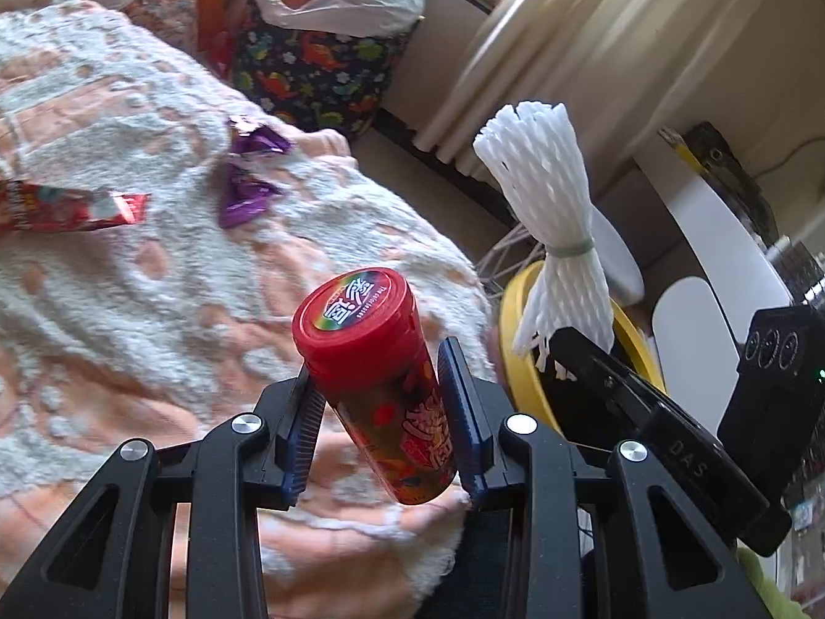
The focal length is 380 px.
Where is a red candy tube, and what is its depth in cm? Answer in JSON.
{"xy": [374, 377], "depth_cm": 9.0}
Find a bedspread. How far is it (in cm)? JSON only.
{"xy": [71, 303], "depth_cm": 13.6}
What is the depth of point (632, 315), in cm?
80.4
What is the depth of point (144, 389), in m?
0.138
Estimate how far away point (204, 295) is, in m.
0.181
